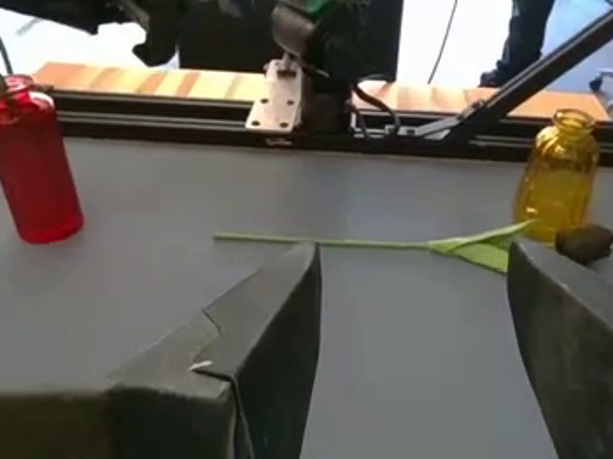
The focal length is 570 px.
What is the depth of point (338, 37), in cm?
54.9
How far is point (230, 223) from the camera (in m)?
0.500
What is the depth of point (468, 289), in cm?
44.9
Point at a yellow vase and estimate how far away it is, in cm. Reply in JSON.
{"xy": [557, 181], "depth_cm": 48.4}
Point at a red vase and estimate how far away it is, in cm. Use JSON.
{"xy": [20, 128], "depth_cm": 41.5}
